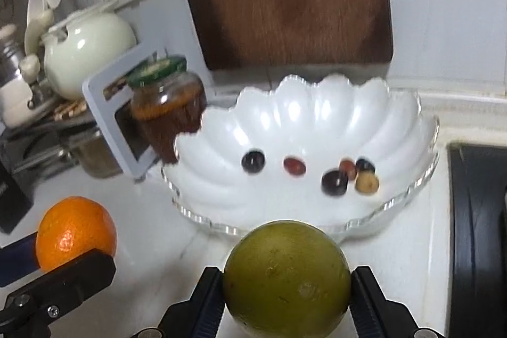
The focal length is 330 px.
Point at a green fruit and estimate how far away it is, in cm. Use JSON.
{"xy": [286, 279], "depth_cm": 10.1}
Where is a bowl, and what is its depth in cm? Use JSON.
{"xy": [330, 121], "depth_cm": 43.0}
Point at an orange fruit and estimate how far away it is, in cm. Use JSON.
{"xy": [75, 227], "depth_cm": 12.3}
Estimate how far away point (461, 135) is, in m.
0.382
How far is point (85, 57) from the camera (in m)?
0.380
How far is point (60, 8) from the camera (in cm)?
49.1
